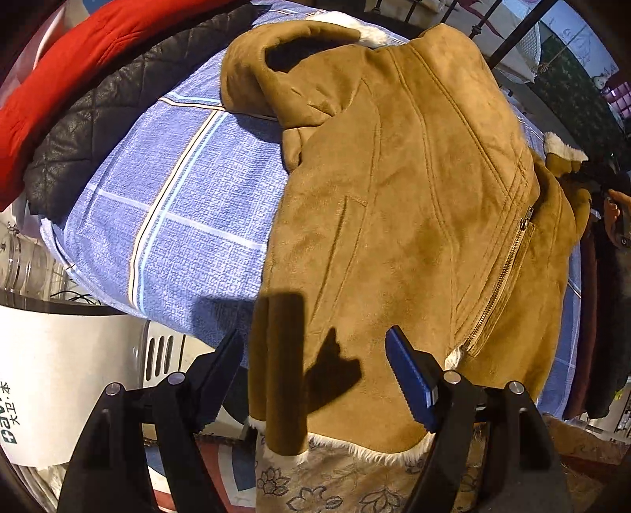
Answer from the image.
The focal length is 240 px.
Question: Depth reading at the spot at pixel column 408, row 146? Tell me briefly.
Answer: I'd say 23.5 centimeters.

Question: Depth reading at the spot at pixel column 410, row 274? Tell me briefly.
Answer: It's roughly 22.1 centimeters from the lens.

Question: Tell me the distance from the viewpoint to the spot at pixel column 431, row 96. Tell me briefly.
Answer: Maybe 25.0 centimeters.

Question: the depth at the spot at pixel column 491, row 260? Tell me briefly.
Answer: Maybe 23.6 centimeters.

